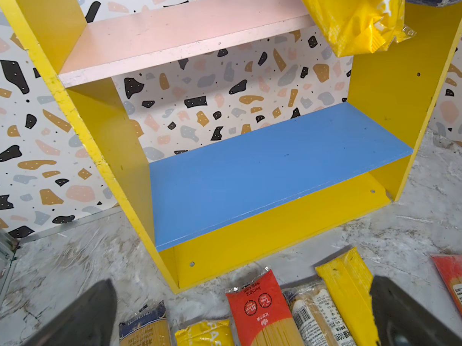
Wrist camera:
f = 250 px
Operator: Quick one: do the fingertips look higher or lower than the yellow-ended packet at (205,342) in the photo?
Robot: higher
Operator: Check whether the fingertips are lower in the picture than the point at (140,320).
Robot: no
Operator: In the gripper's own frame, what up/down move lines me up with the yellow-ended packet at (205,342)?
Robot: down by 13.1 in
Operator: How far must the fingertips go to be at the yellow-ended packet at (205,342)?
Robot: approx. 14.8 in
